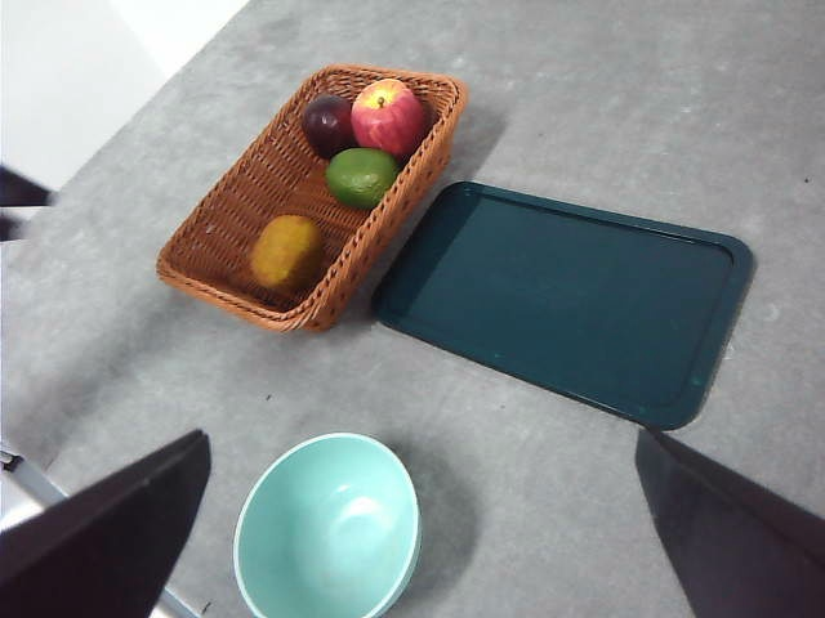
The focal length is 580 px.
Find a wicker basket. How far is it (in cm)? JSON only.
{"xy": [219, 265], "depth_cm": 56.0}
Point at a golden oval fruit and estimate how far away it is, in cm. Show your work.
Location: (285, 251)
Edge pixels: (274, 290), (300, 215)
Size in the image = √((300 - 274)² + (290 - 215)²) = 79 px
True size ≈ 7.3 cm
Depth = focal length · true size / size in the image = 580 · 7.3 / 79 = 53.6 cm
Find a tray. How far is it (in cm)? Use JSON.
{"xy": [567, 300], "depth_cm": 44.7}
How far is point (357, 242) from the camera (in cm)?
46.3
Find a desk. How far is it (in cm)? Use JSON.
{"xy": [542, 464], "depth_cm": 39.0}
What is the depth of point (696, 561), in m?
0.100
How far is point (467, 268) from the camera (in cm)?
49.3
